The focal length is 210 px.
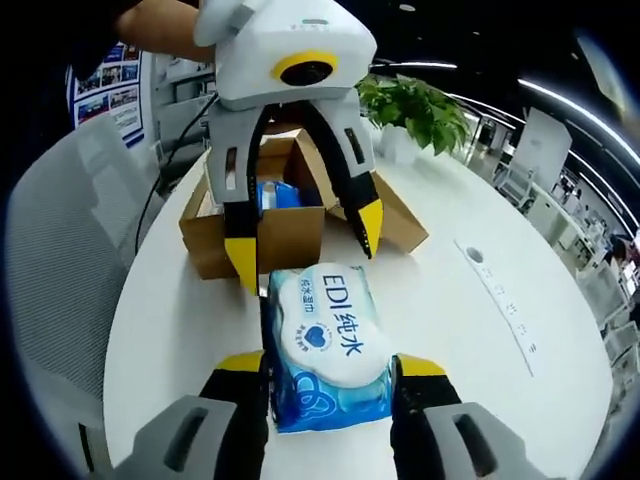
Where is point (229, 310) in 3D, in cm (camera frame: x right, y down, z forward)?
(-11.2, 6.0, 20.9)

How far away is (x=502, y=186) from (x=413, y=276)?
3.189 m

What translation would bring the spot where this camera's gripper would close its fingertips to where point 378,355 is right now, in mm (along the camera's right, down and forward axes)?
(21, 12, 3)

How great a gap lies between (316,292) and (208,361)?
132mm

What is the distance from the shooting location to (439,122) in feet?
1.500

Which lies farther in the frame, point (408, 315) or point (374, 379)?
point (408, 315)

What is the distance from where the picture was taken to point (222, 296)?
0.720 ft

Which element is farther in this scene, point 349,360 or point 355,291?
point 355,291

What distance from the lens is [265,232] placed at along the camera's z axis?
0.208m

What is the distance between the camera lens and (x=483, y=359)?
194mm

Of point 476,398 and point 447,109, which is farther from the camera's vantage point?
point 447,109

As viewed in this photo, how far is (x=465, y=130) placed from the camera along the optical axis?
1.628ft

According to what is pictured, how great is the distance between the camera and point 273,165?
42.5cm

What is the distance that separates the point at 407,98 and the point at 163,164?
211.0 cm

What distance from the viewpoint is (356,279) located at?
185 mm

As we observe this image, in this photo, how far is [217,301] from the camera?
0.701 feet

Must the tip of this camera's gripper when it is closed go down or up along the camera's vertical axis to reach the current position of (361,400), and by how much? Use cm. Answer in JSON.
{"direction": "down", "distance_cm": 3.9}

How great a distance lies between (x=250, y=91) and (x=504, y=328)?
0.390 meters

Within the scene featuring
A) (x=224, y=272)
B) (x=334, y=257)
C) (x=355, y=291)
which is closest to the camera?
(x=355, y=291)

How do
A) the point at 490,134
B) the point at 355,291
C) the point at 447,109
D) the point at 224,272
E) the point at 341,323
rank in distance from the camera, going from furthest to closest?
the point at 490,134, the point at 447,109, the point at 224,272, the point at 355,291, the point at 341,323

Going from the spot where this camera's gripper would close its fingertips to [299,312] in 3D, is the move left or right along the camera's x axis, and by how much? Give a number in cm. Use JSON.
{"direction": "left", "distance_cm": 3.4}

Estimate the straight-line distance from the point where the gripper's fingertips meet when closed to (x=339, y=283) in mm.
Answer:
59

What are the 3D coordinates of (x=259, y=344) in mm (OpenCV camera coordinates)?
(-71, 87, 189)

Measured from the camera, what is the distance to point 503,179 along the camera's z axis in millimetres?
2152

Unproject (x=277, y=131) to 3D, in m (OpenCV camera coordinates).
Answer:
(-0.042, -0.100, 0.143)

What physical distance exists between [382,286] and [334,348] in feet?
0.483

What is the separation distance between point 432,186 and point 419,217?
0.720 feet
